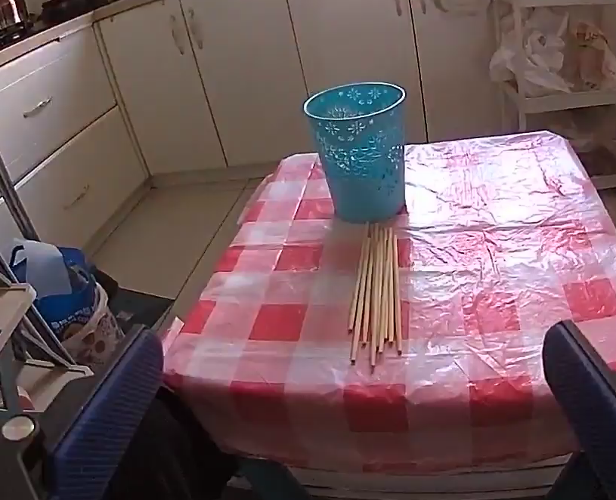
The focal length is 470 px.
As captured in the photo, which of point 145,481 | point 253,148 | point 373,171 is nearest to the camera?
point 145,481

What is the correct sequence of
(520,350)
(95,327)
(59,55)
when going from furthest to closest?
(59,55)
(95,327)
(520,350)

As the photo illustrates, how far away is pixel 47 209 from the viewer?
1.32 meters

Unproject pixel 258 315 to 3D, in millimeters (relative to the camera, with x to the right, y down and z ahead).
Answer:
(-54, 72, 508)

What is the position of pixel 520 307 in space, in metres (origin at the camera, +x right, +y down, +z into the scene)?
(0.210, 0.062, 0.430)

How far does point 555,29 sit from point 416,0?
0.44 m

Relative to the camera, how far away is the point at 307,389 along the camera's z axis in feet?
1.35

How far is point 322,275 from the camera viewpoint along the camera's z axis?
54.6cm

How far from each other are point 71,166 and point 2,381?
1.18 meters

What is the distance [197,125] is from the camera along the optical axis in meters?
1.70

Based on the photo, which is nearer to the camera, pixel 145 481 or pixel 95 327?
pixel 145 481

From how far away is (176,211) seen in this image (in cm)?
153.0

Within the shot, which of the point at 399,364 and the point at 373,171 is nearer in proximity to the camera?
the point at 399,364

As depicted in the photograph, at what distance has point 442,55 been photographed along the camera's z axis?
4.245ft

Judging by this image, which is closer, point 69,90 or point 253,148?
point 69,90

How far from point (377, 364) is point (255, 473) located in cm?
30.5

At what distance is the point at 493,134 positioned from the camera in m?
1.40

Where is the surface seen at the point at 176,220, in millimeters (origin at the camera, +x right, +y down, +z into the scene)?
(-435, -90, 1494)

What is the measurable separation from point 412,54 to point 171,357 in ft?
4.11

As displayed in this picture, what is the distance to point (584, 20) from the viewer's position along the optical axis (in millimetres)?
986

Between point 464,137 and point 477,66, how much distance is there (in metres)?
0.25

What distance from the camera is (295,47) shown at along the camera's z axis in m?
1.43

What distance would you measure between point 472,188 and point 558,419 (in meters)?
0.36
